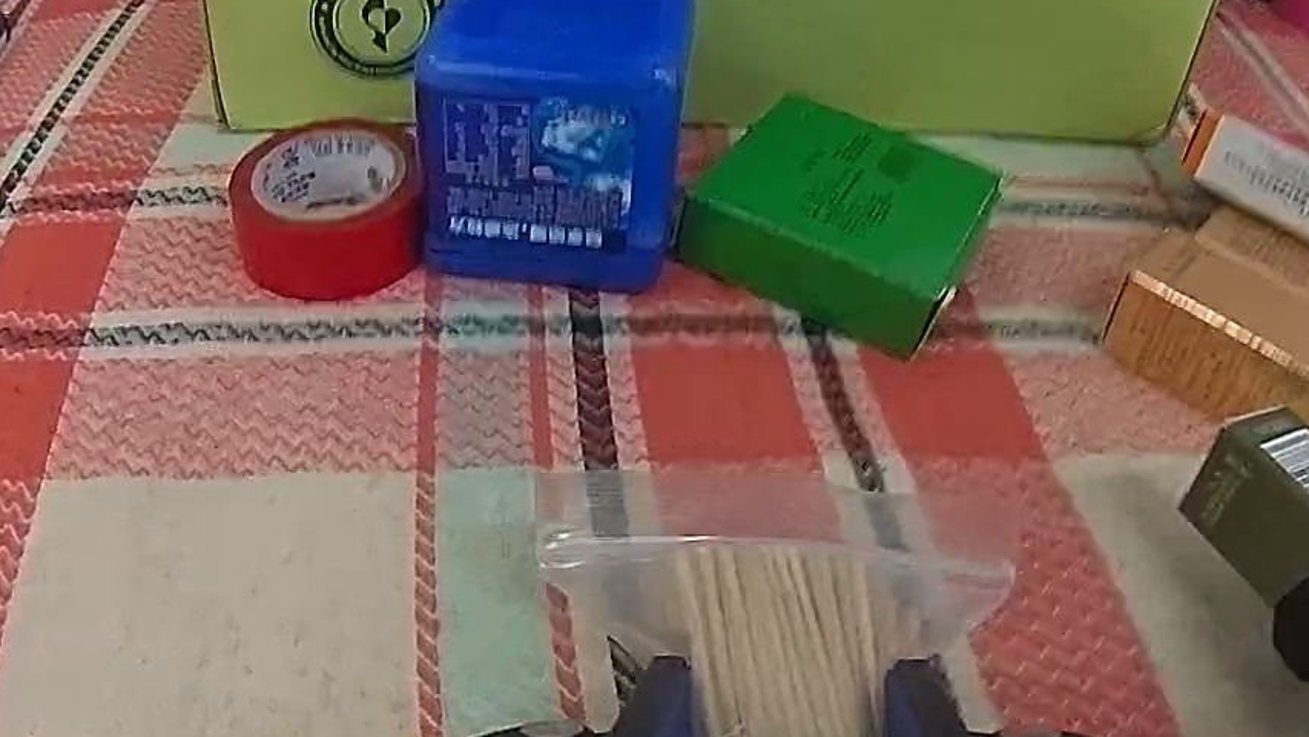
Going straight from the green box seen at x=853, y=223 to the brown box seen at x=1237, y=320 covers 91 millimetres.
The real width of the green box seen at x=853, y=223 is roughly 62 millimetres.
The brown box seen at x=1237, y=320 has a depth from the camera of 248 millimetres.
